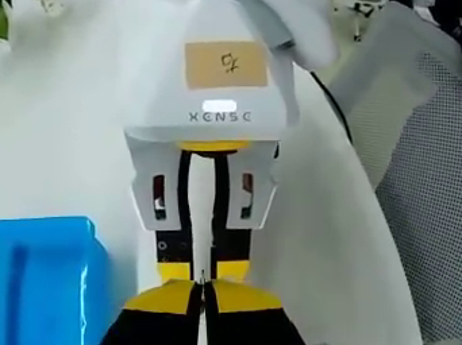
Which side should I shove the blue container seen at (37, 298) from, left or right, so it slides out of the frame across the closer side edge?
Right
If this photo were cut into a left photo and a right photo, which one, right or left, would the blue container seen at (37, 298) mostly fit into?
Left
